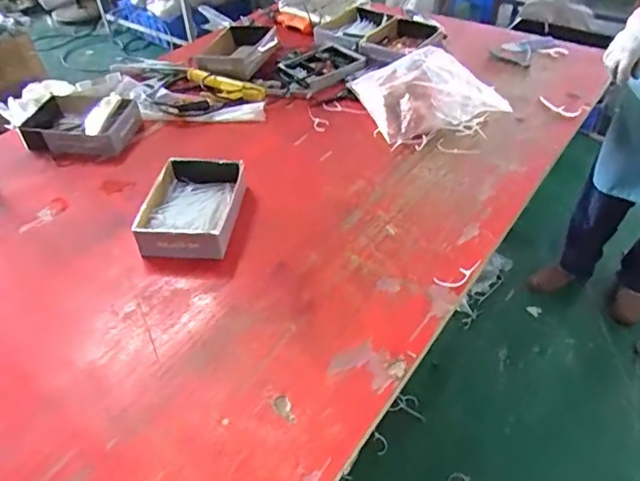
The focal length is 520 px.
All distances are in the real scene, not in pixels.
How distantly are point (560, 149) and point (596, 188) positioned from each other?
1.583 ft

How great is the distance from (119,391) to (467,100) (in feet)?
3.553

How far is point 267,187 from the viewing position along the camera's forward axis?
3.867 ft

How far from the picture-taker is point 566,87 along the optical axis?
1.497 metres

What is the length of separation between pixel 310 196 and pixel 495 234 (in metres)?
0.402

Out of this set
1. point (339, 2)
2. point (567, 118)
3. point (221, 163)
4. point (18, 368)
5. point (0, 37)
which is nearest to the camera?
point (18, 368)

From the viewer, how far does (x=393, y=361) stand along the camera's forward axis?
0.840 metres

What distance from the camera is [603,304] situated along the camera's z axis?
1.915 metres

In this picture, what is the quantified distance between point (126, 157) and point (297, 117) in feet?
1.474

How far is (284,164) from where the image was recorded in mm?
1242

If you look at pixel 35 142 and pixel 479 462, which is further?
pixel 479 462

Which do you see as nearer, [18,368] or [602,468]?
[18,368]

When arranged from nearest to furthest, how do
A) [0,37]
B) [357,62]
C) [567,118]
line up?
1. [567,118]
2. [357,62]
3. [0,37]

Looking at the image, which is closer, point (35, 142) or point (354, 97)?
point (35, 142)

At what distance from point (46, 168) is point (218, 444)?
0.845 meters

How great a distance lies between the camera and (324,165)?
4.145ft

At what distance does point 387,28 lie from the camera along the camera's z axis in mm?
1759

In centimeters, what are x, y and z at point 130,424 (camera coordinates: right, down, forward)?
(-28.1, 27.3, 77.6)

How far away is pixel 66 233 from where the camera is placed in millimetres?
1138

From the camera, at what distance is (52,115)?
1429 mm

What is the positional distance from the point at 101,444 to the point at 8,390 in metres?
0.212

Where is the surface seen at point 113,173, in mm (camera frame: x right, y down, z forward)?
(-493, -161, 1252)

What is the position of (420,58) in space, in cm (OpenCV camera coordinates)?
(27.1, -49.2, 141.2)
